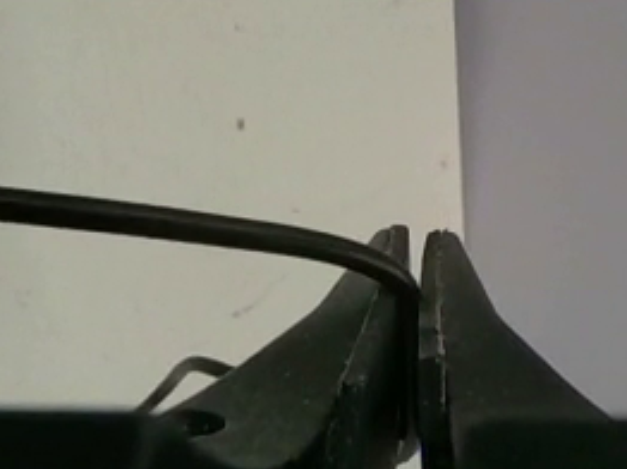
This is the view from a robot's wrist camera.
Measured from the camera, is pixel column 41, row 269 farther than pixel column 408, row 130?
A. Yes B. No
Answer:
B.
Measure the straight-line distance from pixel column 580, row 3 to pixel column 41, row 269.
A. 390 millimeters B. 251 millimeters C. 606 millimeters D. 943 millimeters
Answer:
A.
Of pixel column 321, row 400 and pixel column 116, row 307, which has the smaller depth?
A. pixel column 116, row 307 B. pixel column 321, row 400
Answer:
B.
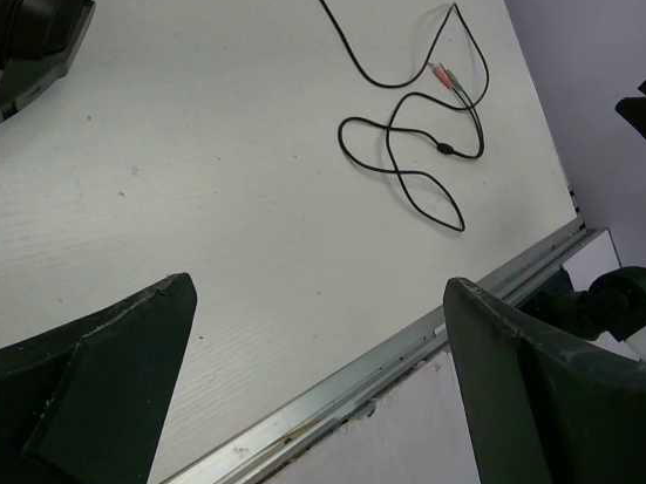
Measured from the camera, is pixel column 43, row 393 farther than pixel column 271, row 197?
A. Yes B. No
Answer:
B.
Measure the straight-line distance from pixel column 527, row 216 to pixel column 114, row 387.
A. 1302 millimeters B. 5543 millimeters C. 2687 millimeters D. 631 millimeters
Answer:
D.
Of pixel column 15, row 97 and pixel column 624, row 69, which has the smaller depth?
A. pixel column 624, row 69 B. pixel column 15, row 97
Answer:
B.
